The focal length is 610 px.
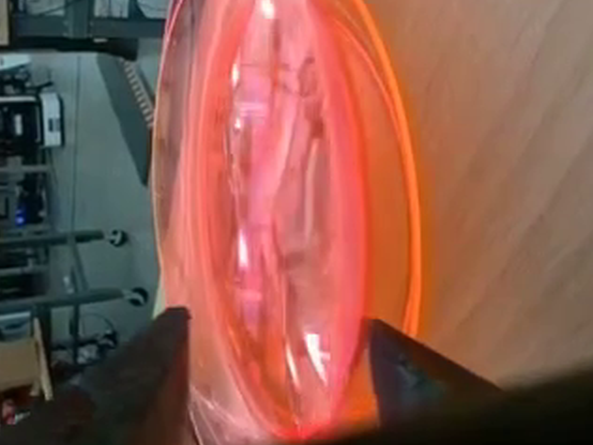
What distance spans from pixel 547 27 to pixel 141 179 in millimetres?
3520

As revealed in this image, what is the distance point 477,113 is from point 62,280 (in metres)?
4.218

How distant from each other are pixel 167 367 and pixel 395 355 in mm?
35

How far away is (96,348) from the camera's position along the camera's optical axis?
3945 millimetres

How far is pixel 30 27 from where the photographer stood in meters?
2.414

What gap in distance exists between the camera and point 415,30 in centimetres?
12.8

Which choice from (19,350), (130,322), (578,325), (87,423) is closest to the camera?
(87,423)

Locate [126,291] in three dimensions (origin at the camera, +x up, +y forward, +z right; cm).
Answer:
(-43.8, 371.1, -107.6)

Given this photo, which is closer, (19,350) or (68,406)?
(68,406)

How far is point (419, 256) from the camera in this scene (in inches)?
5.21

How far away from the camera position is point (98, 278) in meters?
3.997

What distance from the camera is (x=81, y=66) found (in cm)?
441.3

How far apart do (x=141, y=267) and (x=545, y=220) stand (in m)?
3.709

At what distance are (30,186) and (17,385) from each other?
2.040 meters

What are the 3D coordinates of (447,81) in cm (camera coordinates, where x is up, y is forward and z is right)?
(2.7, 12.2, 2.8)

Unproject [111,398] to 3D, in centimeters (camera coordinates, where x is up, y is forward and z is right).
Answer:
(-2.1, 6.8, -2.2)

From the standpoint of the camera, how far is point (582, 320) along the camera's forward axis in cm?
10.5

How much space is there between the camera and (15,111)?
176.36 inches

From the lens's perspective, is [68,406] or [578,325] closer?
[68,406]

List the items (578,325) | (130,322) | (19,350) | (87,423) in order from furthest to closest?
(130,322) > (19,350) > (578,325) > (87,423)

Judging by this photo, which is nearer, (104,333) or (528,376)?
(528,376)

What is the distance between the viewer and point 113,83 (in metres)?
3.773

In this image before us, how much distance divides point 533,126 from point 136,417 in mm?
82
